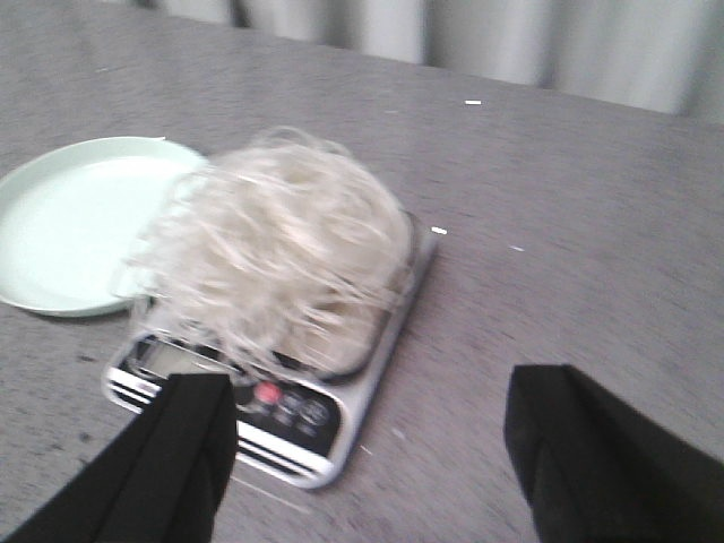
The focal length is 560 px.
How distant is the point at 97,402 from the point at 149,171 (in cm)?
21.3

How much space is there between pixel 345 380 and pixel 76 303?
0.197m

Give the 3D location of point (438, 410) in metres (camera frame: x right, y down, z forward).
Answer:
(0.050, 0.095, 0.349)

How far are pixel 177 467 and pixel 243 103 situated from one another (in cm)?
52.3

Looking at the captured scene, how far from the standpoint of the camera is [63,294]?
39.4 centimetres

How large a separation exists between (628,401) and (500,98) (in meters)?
0.337

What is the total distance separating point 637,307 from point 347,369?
219 millimetres

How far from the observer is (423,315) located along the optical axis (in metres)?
0.396

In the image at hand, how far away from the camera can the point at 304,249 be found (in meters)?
0.315

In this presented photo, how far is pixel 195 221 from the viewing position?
32.4 cm

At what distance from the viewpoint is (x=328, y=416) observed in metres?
0.322

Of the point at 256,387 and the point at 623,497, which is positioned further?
the point at 256,387

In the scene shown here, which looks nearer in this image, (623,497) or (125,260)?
(623,497)

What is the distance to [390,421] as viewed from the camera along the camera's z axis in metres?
0.344

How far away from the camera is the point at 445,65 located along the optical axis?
635 millimetres

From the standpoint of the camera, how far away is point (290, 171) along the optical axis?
323mm

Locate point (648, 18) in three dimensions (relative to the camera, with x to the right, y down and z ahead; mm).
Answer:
(275, -227, 532)

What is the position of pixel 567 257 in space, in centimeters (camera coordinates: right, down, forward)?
(16.1, -0.1, 43.3)

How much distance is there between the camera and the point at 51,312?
1.218ft

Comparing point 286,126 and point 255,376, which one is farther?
point 286,126

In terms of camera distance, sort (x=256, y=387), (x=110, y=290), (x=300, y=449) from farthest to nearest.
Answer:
(x=110, y=290) → (x=256, y=387) → (x=300, y=449)

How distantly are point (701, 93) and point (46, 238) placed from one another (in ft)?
2.030

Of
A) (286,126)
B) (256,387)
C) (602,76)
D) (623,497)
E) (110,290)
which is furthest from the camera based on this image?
(602,76)
